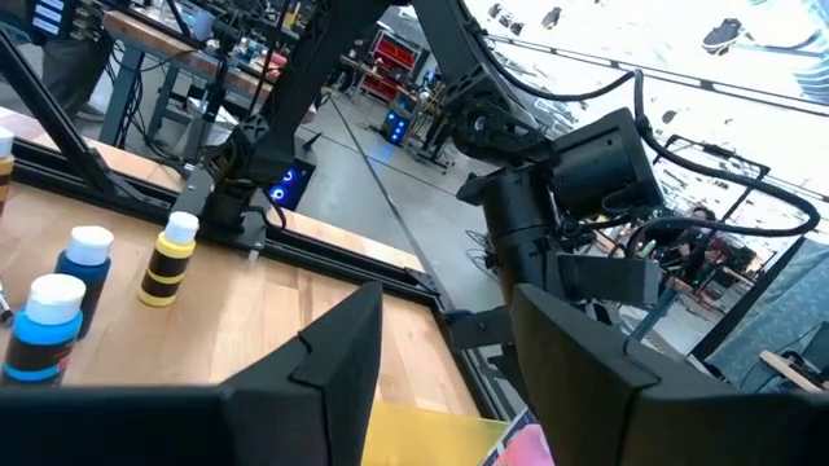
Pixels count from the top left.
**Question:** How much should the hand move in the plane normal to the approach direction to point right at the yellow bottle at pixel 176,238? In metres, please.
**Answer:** Left 0.239 m / down 0.095 m

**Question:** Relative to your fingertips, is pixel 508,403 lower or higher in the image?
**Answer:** Lower

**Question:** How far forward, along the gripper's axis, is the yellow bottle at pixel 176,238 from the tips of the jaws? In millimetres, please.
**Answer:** 280 mm

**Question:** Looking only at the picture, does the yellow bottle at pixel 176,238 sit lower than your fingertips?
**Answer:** No

